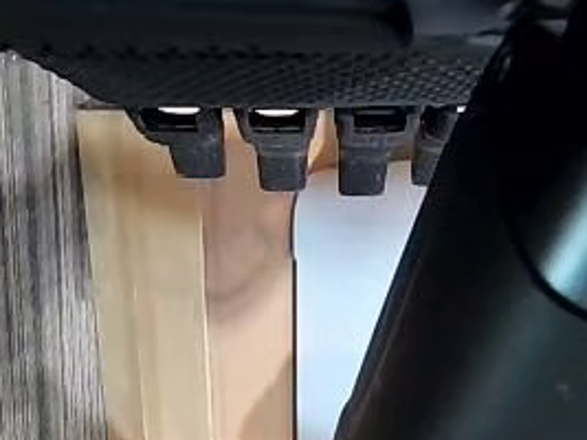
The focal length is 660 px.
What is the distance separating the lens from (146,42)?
2.41 inches

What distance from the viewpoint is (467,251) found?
5.5cm

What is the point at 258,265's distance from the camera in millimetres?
551

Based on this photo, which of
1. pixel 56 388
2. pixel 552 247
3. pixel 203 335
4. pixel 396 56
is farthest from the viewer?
pixel 56 388

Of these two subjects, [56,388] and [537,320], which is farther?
[56,388]

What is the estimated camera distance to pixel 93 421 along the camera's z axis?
68.0 cm

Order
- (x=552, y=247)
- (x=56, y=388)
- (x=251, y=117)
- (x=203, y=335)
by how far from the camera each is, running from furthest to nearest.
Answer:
(x=56, y=388), (x=203, y=335), (x=251, y=117), (x=552, y=247)

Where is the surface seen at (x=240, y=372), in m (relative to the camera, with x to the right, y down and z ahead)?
(-0.043, 0.128, 0.553)

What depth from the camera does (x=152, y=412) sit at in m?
0.60

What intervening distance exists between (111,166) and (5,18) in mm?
547

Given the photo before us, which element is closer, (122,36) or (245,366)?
(122,36)

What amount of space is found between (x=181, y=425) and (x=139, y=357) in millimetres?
76

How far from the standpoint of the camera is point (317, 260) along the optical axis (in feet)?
1.78

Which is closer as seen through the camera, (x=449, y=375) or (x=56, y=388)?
(x=449, y=375)

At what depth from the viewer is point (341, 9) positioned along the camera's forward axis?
0.05 m

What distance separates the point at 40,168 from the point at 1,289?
11.3 cm

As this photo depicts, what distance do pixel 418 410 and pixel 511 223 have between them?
20 mm

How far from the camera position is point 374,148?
0.15m

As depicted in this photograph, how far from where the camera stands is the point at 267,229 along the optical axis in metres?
0.55

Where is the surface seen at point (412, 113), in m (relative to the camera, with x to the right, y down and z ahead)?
(0.024, -0.021, 0.131)

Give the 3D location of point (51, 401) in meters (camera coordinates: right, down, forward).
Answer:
(-0.230, 0.175, 0.649)

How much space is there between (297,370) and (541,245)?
0.56 metres

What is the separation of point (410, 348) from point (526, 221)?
0.057 ft
